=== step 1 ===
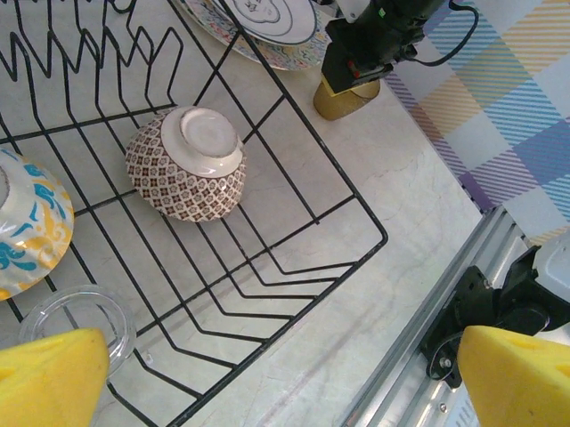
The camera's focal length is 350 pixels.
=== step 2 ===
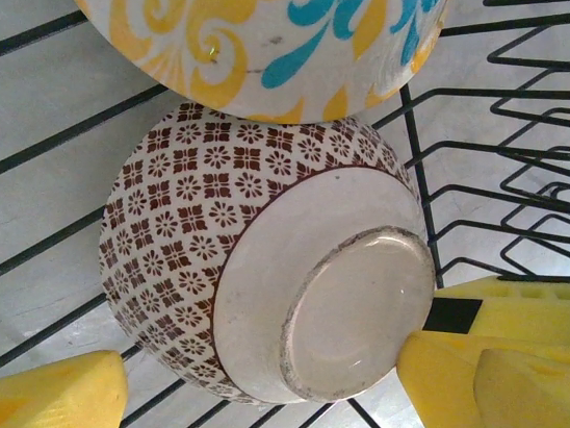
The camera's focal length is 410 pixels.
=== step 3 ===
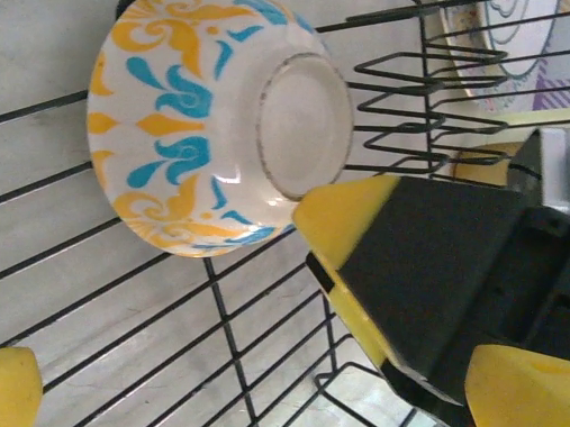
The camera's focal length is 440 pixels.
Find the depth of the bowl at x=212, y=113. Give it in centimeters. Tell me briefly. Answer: Roughly 13.8 centimeters.
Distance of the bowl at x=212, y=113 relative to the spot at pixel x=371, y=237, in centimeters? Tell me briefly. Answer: About 6.2 centimeters, straight-line.
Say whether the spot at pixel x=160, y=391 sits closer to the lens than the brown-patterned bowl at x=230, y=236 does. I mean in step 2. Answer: no
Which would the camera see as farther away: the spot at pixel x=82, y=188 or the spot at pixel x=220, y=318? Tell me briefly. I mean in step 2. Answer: Probably the spot at pixel x=82, y=188.
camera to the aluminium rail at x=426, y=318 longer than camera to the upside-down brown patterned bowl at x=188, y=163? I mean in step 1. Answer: yes
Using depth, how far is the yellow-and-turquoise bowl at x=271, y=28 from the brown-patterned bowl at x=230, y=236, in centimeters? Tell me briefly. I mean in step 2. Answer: approx 4.5 centimeters
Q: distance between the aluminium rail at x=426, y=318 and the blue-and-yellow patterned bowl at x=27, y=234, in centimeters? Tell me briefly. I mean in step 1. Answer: roughly 44.9 centimeters
